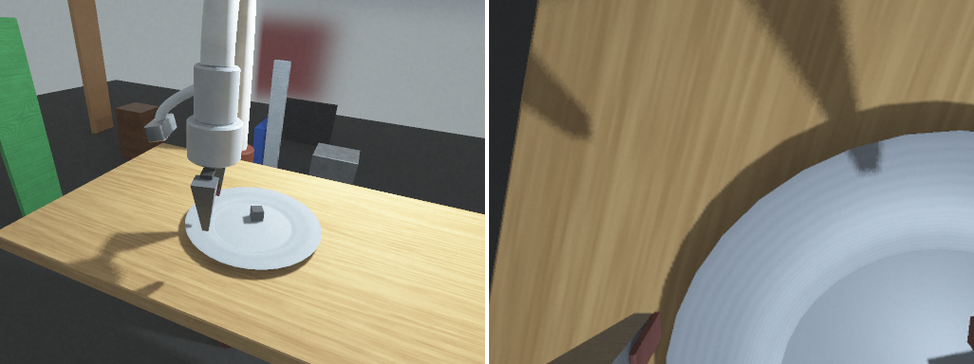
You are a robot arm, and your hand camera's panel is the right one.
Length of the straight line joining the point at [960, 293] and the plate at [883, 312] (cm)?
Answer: roughly 3.8 cm
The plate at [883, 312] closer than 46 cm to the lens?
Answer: yes
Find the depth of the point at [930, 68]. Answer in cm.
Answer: roughly 18.0 cm
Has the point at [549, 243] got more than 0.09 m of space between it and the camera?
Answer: yes
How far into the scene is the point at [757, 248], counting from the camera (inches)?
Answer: roughly 7.6 in
